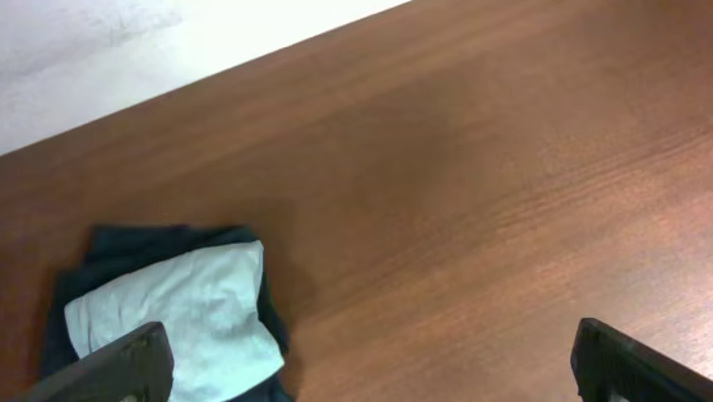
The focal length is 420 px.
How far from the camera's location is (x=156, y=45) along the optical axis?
58.8 cm

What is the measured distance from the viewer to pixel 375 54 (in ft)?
2.159

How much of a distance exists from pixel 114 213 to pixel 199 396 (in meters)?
0.320

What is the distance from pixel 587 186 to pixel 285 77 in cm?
47.5

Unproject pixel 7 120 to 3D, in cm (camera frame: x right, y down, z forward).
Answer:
(-49.7, -11.4, 60.6)

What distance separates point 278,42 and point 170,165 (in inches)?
10.04

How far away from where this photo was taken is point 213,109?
650 millimetres

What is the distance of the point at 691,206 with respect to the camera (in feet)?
1.724

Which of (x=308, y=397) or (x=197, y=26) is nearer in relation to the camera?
(x=308, y=397)

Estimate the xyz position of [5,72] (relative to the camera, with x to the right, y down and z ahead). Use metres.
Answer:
(-0.446, -0.164, 0.542)

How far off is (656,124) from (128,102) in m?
0.793

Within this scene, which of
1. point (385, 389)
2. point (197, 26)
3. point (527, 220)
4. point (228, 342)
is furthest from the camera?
point (197, 26)

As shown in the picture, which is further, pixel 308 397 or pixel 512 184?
pixel 512 184

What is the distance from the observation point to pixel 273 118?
63.4cm

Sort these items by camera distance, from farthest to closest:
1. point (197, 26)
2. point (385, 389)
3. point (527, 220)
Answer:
1. point (197, 26)
2. point (527, 220)
3. point (385, 389)

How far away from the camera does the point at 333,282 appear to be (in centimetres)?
53.7

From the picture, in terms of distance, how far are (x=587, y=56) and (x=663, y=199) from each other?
24.5cm

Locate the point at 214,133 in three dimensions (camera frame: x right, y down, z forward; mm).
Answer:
(-213, -102, 634)

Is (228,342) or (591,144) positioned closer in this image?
(228,342)

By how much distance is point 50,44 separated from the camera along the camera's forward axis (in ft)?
1.743

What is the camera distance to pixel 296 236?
56.4 cm

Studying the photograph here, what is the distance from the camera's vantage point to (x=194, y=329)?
16.87 inches

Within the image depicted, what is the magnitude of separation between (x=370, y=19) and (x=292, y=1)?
140 millimetres
